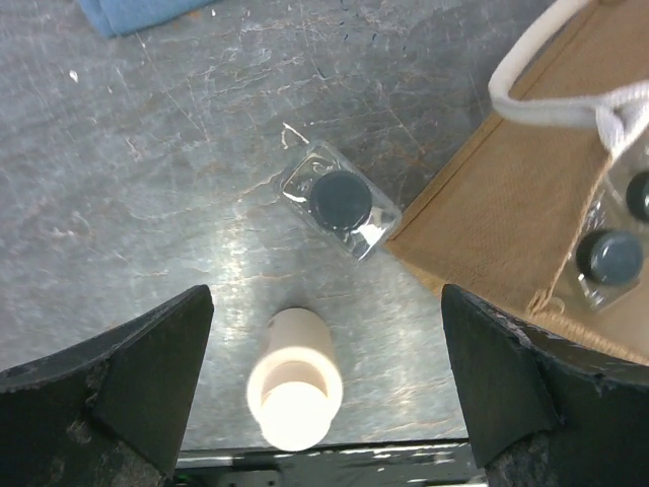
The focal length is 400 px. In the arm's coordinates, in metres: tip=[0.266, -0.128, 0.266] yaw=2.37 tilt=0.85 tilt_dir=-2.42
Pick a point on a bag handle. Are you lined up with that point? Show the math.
Bag handle: at (619, 112)
Where the gripper would land if lowered straight down: (305, 253)
Offset right in the image ≈ 0.123 m
Offset up in the image ≈ 0.073 m
Image right, in the arm's axes = (cos(yaw), sin(yaw)) = (cos(2.37), sin(2.37)) = (-0.717, 0.697)
Image up, in the arm's axes = (-sin(yaw), cos(yaw)) = (-0.697, -0.717)
Move = offset right × image right + offset up × image up = 0.123 × (-0.717, 0.697) + 0.073 × (-0.697, -0.717) = (-0.139, 0.033) m
Goal = tip + move = (0.266, -0.128) + (-0.139, 0.033) = (0.127, -0.095) m
Distance to move = √((-0.139)² + 0.033²) = 0.143 m
Lined up (within 0.02 m)? 0.143 ≥ 0.02, so no
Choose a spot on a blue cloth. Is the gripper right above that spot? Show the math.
Blue cloth: at (114, 17)
Where the gripper would land if lowered straight down: (305, 253)
Offset right in the image ≈ -0.170 m
Offset up in the image ≈ 0.214 m
Image right, in the arm's axes = (cos(yaw), sin(yaw)) = (cos(2.37), sin(2.37)) = (-0.717, 0.697)
Image up, in the arm's axes = (-sin(yaw), cos(yaw)) = (-0.697, -0.717)
Move = offset right × image right + offset up × image up = -0.170 × (-0.717, 0.697) + 0.214 × (-0.697, -0.717) = (-0.027, -0.272) m
Goal = tip + move = (0.266, -0.128) + (-0.027, -0.272) = (0.239, -0.400) m
Distance to move = √((-0.027)² + (-0.272)²) = 0.273 m
Lined up (within 0.02 m)? 0.273 ≥ 0.02, so no
